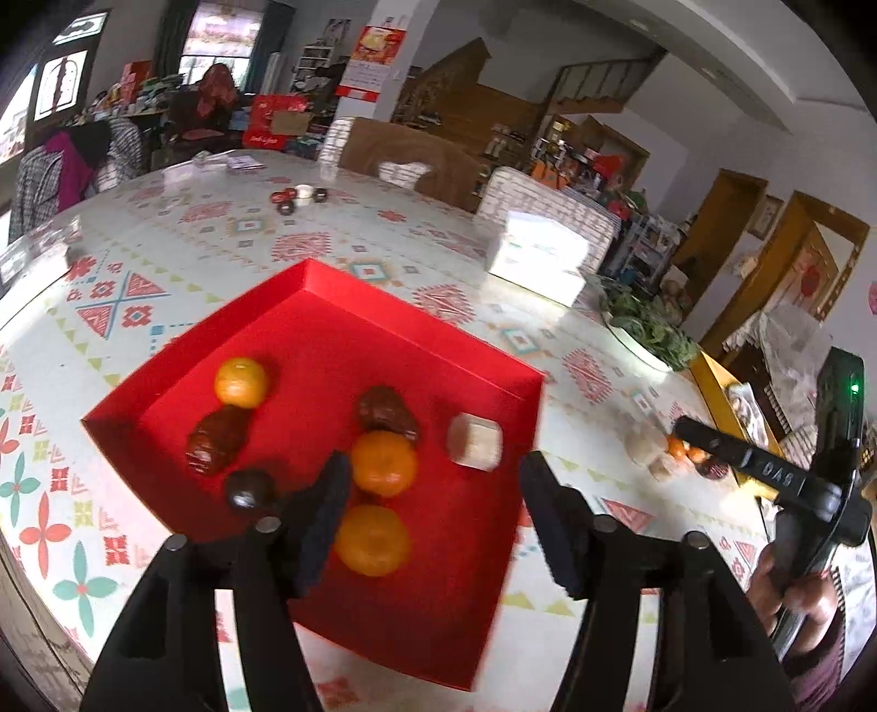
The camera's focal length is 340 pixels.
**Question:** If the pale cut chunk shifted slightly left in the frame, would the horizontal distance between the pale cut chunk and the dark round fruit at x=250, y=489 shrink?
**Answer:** Yes

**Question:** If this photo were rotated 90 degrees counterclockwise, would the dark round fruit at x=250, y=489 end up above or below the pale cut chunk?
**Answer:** Below

